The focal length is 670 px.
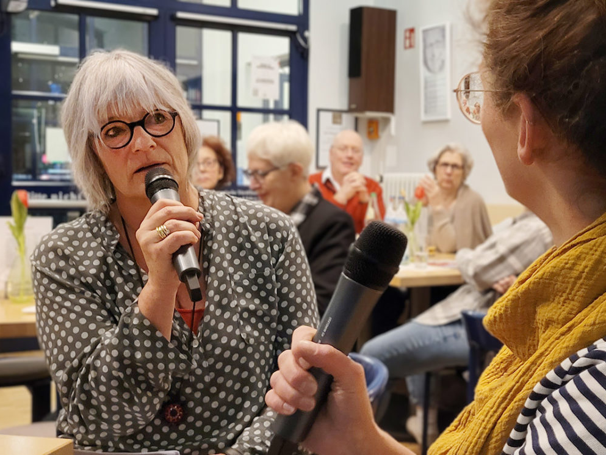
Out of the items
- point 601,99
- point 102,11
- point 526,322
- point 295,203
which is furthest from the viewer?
point 102,11

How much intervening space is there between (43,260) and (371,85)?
18.5 feet

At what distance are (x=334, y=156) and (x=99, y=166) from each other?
12.9 feet

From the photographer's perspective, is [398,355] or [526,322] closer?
[526,322]

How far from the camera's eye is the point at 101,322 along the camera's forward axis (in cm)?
118

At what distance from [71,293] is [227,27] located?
515 cm

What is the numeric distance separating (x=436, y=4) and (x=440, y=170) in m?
2.26

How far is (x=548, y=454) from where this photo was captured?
2.13ft

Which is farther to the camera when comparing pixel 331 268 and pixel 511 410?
pixel 331 268

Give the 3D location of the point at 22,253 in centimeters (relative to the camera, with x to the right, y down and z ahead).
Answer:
(-107, 10, 258)

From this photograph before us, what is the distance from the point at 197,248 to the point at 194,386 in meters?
0.26

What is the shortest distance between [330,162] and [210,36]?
167cm

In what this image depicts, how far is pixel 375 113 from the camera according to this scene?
6668 mm

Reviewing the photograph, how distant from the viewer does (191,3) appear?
5810 millimetres

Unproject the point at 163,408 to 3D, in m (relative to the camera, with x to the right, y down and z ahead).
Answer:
(-0.25, 0.33, 1.22)

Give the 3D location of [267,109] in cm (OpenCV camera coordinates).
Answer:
(-32, -108, 620)

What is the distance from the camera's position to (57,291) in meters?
1.20

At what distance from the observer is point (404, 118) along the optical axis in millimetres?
6643

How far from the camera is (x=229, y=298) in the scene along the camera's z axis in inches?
49.8

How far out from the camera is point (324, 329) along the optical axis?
2.46 feet

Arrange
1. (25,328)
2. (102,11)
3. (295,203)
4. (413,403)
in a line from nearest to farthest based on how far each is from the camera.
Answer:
(25,328) < (295,203) < (413,403) < (102,11)

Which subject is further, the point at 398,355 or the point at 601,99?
the point at 398,355

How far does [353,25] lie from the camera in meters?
6.56
